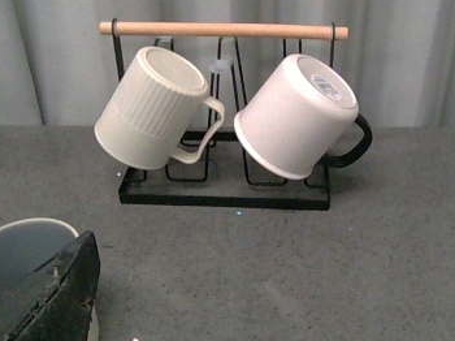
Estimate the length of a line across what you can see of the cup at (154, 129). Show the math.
Real size ≈ 11.5 cm
Edges: (132, 166), (193, 65)
Size in pixels = √((193 - 132)² + (166 - 65)²) = 118 px
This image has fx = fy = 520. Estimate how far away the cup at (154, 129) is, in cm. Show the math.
Depth = focal length × real size / size in pixels = 520 × 11.5 / 118 = 50.7 cm
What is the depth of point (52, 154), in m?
0.640
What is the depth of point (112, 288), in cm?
45.6
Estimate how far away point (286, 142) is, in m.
0.474
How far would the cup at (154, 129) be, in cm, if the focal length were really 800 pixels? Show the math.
Depth = focal length × real size / size in pixels = 800 × 11.5 / 118 = 78.0 cm
